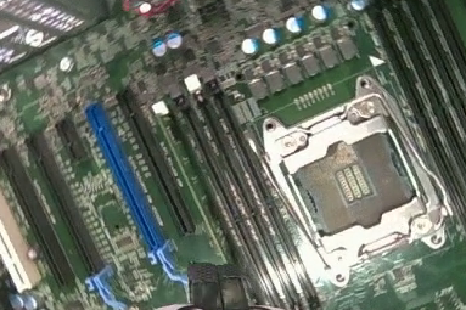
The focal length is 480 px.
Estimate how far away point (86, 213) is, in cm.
28.8
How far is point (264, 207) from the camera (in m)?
0.270
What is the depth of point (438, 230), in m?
0.261
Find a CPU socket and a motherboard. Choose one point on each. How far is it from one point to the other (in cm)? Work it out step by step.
CPU socket: at (352, 175), depth ≈ 26.4 cm
Motherboard: at (307, 127), depth ≈ 26.4 cm
Offset across the image ≈ 3.7 cm
Depth offset = 26.4 - 26.4 = 0.0 cm
Total distance = √(offset across the image² + depth offset²) = √(3.7² + 0.0²) = 3.7 cm
